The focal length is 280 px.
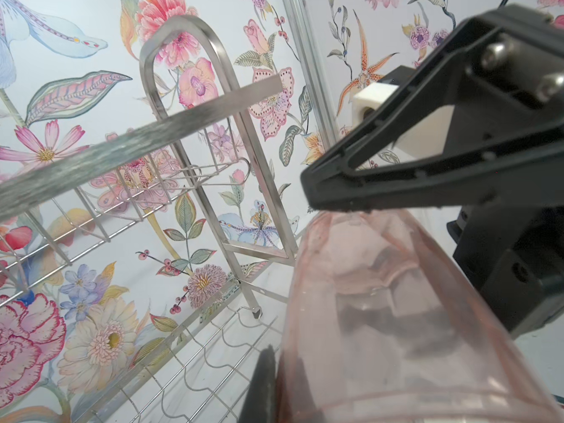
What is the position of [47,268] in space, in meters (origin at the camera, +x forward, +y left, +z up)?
(0.428, 0.354, -0.079)

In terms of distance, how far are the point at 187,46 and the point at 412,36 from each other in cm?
44.4

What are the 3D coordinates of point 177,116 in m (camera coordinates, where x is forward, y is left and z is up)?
(0.156, 0.058, 0.049)

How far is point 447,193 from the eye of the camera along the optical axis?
0.074 meters

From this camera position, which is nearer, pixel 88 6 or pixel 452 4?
pixel 88 6

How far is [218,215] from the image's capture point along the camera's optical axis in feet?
2.033

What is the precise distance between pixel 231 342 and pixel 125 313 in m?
0.194

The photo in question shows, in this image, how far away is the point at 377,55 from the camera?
618 millimetres

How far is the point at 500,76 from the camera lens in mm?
89

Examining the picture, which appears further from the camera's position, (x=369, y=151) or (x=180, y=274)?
(x=180, y=274)

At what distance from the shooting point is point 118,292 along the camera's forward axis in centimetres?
49.1

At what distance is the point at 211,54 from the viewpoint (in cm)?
25.7

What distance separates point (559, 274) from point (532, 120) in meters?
0.064

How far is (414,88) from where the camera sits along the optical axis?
0.094m

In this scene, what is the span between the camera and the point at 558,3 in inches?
16.23

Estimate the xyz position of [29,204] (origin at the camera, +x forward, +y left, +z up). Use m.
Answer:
(0.118, 0.105, 0.003)

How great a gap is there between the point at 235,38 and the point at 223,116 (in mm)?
525

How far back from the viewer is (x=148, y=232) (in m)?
0.522

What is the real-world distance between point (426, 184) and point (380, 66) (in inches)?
25.66

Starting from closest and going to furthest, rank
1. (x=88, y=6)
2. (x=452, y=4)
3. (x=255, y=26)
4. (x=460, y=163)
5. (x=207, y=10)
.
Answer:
(x=460, y=163), (x=88, y=6), (x=452, y=4), (x=207, y=10), (x=255, y=26)

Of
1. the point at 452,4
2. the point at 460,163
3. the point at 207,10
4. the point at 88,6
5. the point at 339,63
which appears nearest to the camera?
the point at 460,163

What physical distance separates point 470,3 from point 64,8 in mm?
653

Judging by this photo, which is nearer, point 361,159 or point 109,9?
point 361,159
